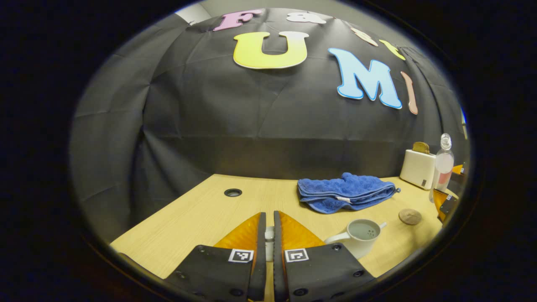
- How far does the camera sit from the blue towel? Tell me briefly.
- Roughly 331mm.
